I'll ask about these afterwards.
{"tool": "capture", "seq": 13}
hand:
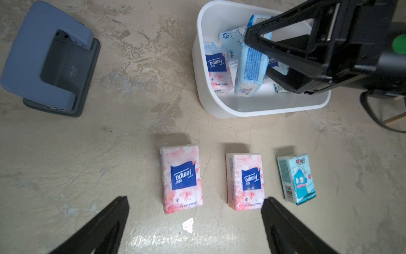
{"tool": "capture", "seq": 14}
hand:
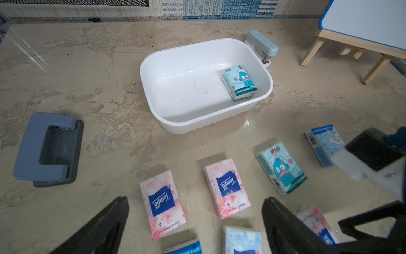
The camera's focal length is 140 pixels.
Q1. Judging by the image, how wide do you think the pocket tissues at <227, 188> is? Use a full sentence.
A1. To grasp the pocket tissues at <227, 188>, the gripper must open about 5.1 cm.

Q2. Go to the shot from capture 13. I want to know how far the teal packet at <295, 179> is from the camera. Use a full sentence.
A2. Seen from the camera, the teal packet at <295, 179> lies at a depth of 23.6 cm.

